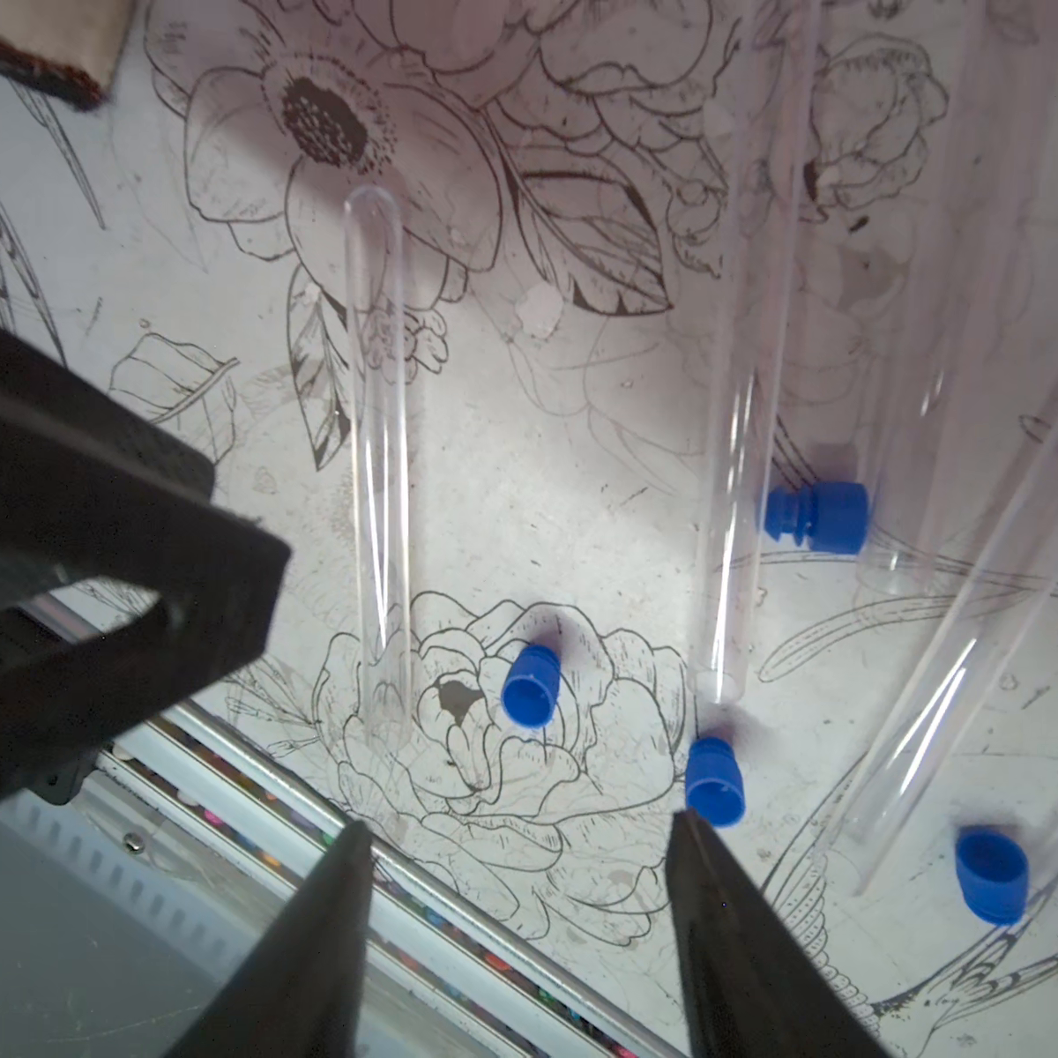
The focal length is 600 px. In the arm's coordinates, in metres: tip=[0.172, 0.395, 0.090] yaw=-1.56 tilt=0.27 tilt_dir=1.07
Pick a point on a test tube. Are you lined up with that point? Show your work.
Test tube: pixel (770, 90)
Going straight down, the gripper lands at: (595, 613)
Error right in the image ≈ 0.031 m
Error up in the image ≈ 0.116 m
Image right, in the arm's axes = (cos(yaw), sin(yaw)) = (cos(-1.56), sin(-1.56)) = (0.011, -1.000)
Image up, in the arm's axes = (-sin(yaw), cos(yaw)) = (1.000, 0.011)
Move = error right · image right + error up · image up = 0.031 · (0.011, -1.000) + 0.116 · (1.000, 0.011) = (0.116, -0.030) m
New position = tip + move = (0.172, 0.395) + (0.116, -0.030) = (0.288, 0.365) m
Length of the move = √(0.116² + (-0.030)²) = 0.120 m
Lined up (within 0.02 m)? 0.120 ≥ 0.02, so no
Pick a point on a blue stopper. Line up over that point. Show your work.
Blue stopper: pixel (534, 674)
Going straight down, the gripper lands at: (595, 613)
Error right in the image ≈ -0.013 m
Error up in the image ≈ -0.010 m
Image right, in the arm's axes = (cos(yaw), sin(yaw)) = (cos(-1.56), sin(-1.56)) = (0.011, -1.000)
Image up, in the arm's axes = (-sin(yaw), cos(yaw)) = (1.000, 0.011)
Move = error right · image right + error up · image up = -0.013 · (0.011, -1.000) + (-0.010) · (1.000, 0.011) = (-0.010, 0.013) m
New position = tip + move = (0.172, 0.395) + (-0.010, 0.013) = (0.162, 0.408) m
Length of the move = √((-0.010)² + 0.013²) = 0.016 m
Lined up before the move (within 0.02 m)? 0.016 < 0.02, so yes
